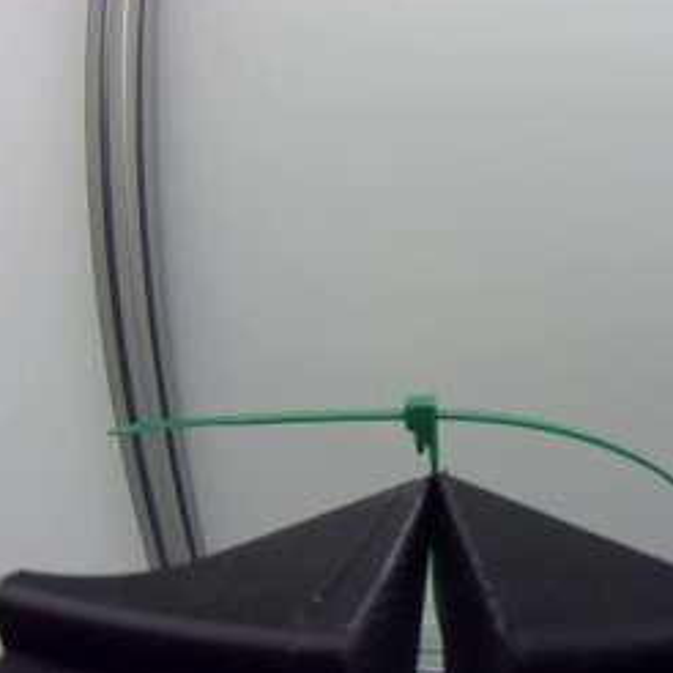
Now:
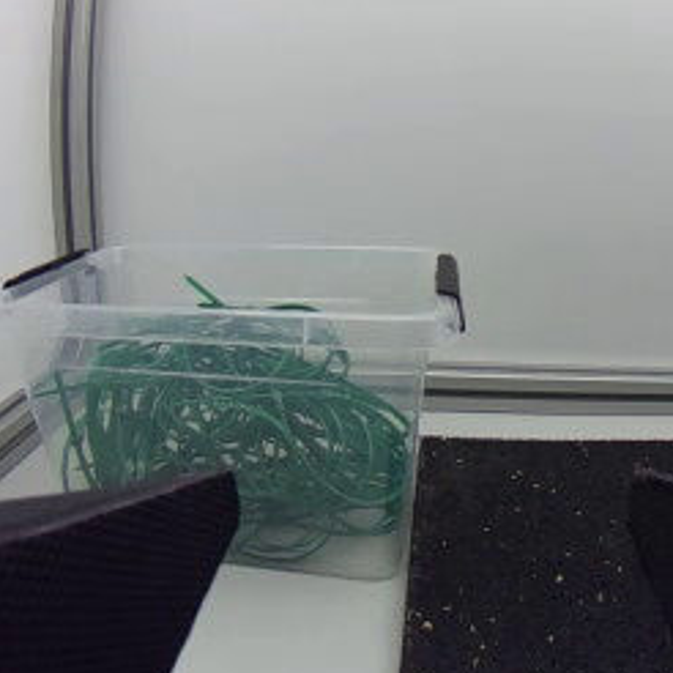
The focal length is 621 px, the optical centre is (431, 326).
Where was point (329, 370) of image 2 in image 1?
out of view
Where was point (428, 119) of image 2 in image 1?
[619, 376]
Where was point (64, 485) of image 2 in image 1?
out of view
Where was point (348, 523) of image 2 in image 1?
out of view
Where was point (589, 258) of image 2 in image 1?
out of view
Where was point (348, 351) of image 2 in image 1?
out of view
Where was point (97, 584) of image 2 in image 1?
on the gripper
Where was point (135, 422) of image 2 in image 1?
out of view
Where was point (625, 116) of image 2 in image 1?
out of view
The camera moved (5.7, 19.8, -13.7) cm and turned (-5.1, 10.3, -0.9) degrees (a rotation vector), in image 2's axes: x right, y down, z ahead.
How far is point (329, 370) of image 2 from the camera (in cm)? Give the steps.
Same point in image 1: out of view, so can't triangulate
Depth by eye: about 30.2 cm
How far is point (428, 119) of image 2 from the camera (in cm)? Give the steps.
Same point in image 1: (619, 376)
Lens distortion: too large to triangulate
Depth by eye: about 57.3 cm
